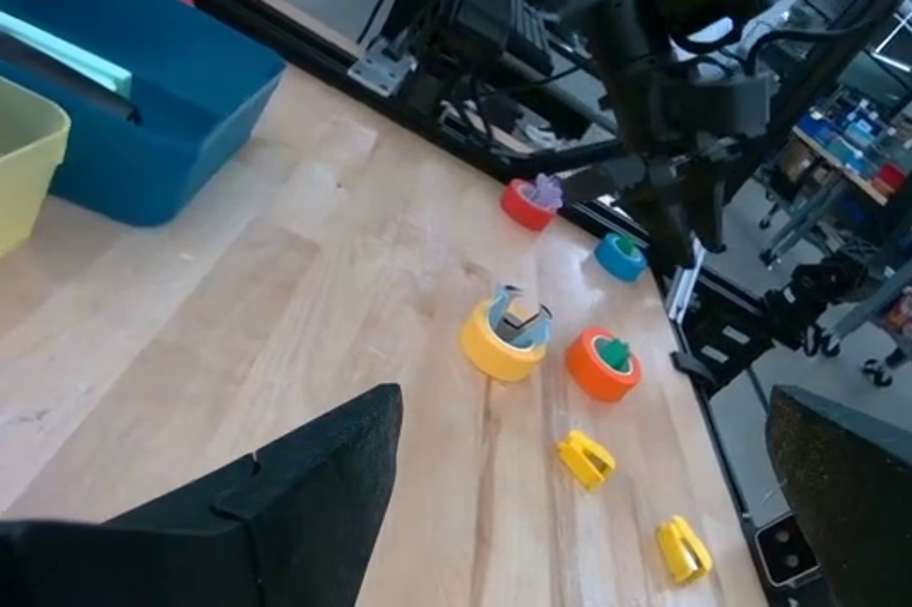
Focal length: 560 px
Question: Which is nearer the fingertip pads, the yellow tape roll at (507,361) or the orange roll at (604,382)?
Answer: the yellow tape roll

Question: Is the yellow bin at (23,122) positioned less than 6 in from the arm's fingertips?
Answer: no

